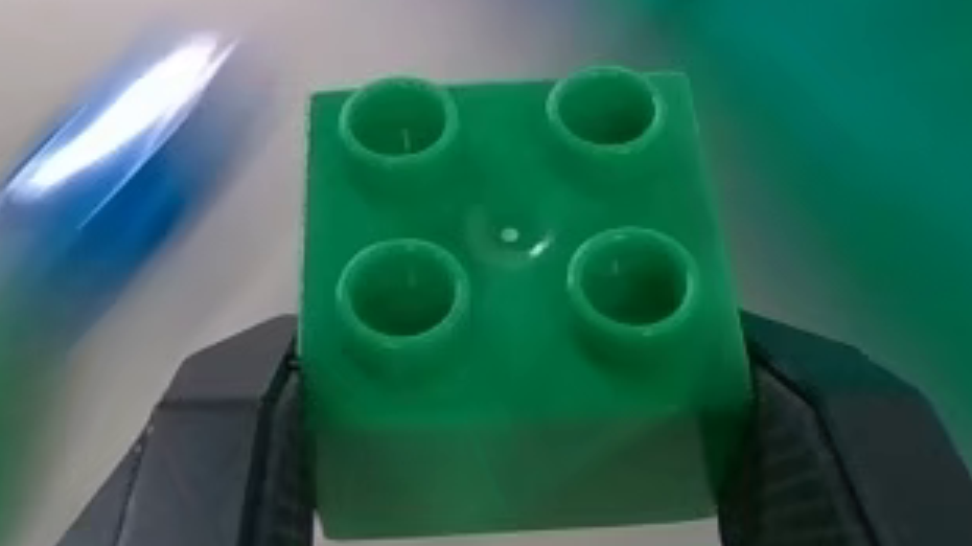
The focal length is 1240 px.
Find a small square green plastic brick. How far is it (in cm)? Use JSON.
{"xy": [522, 305], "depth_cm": 8.9}
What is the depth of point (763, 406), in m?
0.082
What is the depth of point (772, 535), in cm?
8.0
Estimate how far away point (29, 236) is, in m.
0.192
